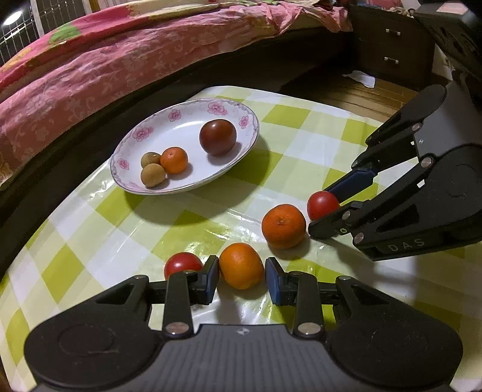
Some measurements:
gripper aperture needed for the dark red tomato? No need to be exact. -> 0.04 metres
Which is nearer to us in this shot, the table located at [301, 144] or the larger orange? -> the larger orange
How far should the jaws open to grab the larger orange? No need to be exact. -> 0.03 metres
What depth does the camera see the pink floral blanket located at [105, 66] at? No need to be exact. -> 0.23 metres
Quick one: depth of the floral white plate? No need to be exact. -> 0.27 metres
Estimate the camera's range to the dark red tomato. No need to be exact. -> 0.22 metres
